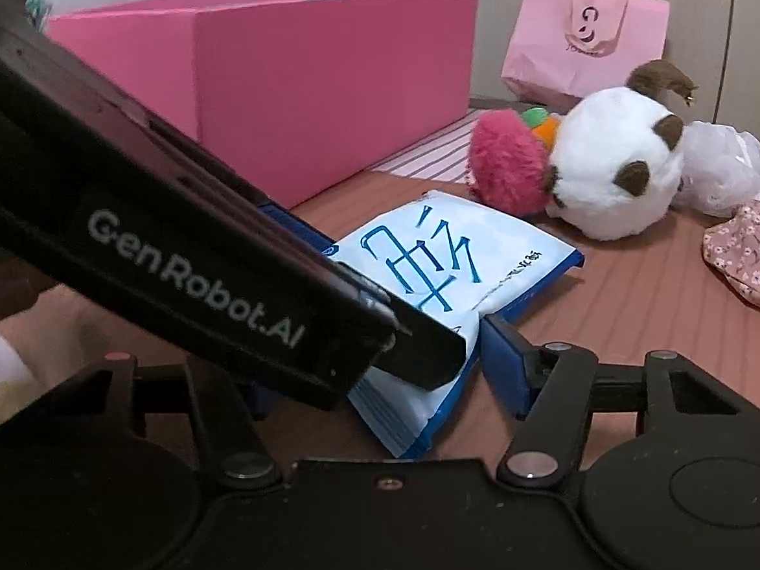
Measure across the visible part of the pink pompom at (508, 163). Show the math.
Real size: about 4.2 cm
Edge pixels: (468, 163), (546, 163)
Apparent size = 546 - 468 = 78 px
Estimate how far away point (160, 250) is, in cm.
5.5
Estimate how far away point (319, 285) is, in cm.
6.9
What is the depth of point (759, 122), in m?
0.813
